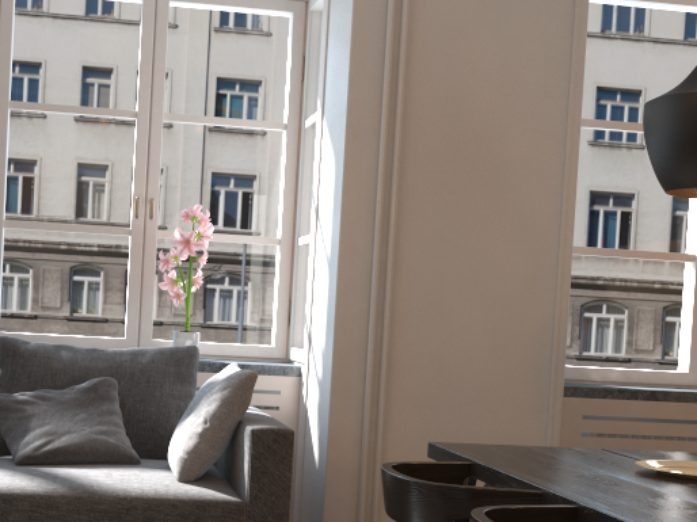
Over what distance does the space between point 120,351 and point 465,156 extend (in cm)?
159

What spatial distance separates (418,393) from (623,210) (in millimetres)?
48604

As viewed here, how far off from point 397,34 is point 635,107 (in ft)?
162

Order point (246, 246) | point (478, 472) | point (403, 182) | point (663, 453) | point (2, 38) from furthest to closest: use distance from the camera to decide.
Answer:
point (246, 246) > point (2, 38) > point (403, 182) > point (663, 453) > point (478, 472)

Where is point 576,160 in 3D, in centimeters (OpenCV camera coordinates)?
(89, -39, 486)

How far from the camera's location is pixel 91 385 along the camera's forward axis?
4.59 meters

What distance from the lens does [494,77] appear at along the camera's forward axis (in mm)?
4811

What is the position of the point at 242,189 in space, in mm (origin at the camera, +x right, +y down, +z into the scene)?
(-5198, -3479, 58573)

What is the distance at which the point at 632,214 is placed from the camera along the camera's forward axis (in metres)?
51.8

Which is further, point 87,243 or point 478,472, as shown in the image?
point 87,243

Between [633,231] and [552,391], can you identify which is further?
[633,231]

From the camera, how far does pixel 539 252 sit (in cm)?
483

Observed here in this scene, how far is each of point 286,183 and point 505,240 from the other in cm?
122

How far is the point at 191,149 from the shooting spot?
58.8 metres

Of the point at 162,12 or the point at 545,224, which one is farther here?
the point at 162,12

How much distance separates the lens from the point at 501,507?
2.45 metres

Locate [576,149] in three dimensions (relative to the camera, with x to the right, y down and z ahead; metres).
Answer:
(0.89, -0.43, 4.86)

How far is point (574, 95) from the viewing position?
4863 millimetres

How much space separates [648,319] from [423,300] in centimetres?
4816

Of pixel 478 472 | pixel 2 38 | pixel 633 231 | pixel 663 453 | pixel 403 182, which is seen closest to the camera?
pixel 478 472

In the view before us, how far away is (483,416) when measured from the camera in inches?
187

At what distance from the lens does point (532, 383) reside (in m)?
4.81

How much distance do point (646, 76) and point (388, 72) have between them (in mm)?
49775
